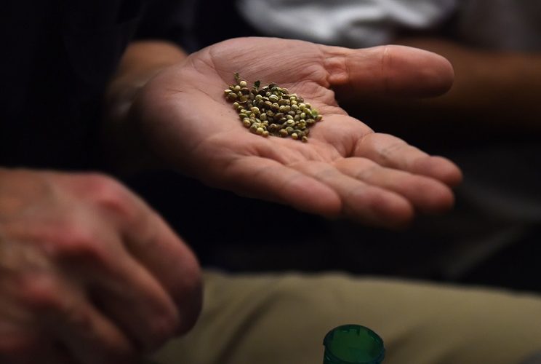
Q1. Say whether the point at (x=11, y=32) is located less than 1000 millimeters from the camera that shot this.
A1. Yep.

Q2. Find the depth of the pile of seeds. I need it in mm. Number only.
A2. 509

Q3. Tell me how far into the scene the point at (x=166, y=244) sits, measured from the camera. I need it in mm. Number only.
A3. 403

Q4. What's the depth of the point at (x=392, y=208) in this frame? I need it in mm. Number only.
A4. 433

